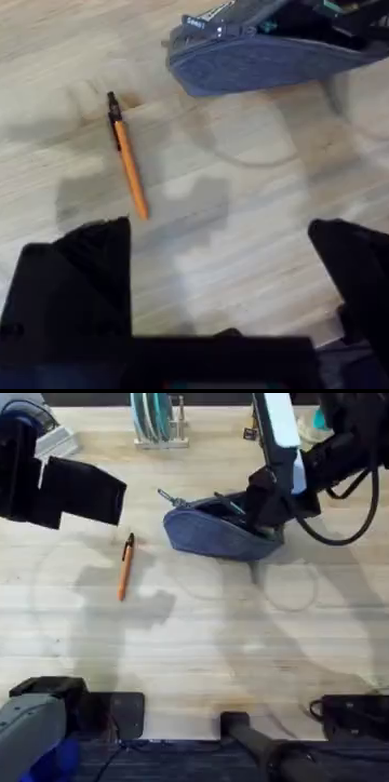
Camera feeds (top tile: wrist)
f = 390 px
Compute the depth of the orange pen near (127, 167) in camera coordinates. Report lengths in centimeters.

About 43.3 centimeters.

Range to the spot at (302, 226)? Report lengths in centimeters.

About 50.5 centimeters.

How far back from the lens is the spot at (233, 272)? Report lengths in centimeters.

About 48.6 centimeters.

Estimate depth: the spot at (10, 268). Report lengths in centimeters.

About 41.4 centimeters.

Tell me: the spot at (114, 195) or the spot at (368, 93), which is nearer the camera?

The spot at (114, 195).

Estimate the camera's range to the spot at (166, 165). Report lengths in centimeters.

About 45.2 centimeters.

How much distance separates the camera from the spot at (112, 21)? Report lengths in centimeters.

About 42.1 centimeters.

